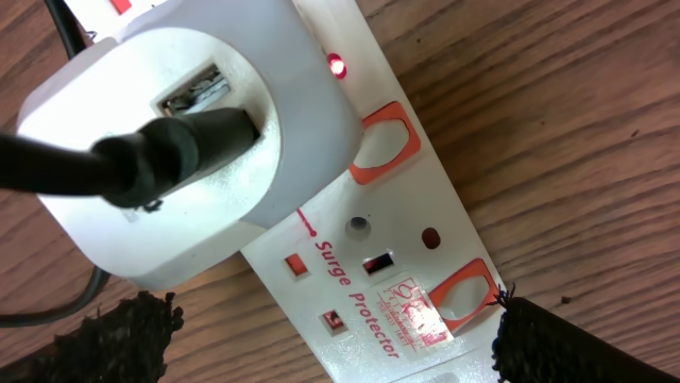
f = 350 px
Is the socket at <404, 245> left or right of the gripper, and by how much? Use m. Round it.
right: 0.02 m
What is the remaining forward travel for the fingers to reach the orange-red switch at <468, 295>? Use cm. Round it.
1 cm
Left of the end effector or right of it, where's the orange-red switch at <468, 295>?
right
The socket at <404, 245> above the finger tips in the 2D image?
yes
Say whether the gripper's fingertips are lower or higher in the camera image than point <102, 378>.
higher
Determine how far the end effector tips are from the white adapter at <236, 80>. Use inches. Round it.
3 in
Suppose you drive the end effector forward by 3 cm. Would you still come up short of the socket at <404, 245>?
no
